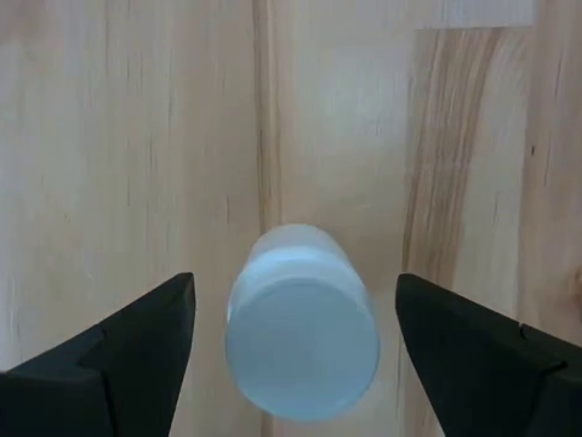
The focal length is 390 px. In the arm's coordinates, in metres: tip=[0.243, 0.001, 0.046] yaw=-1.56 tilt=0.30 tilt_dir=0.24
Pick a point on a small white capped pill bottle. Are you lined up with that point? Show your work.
Small white capped pill bottle: pixel (302, 322)
Going straight down, the gripper lands at: (298, 290)
Offset right in the image ≈ 0.001 m
Offset up in the image ≈ -0.002 m
Image right, in the arm's axes = (cos(yaw), sin(yaw)) = (cos(-1.56), sin(-1.56)) = (0.011, -1.000)
Image up, in the arm's axes = (-sin(yaw), cos(yaw)) = (1.000, 0.011)
Move = offset right · image right + offset up · image up = 0.001 · (0.011, -1.000) + (-0.002) · (1.000, 0.011) = (-0.002, -0.001) m
New position = tip + move = (0.243, 0.001) + (-0.002, -0.001) = (0.241, 0.000) m
Length of the move = √((-0.002)² + (-0.001)²) = 0.002 m
Lined up (within 0.02 m)? 0.002 < 0.02, so yes
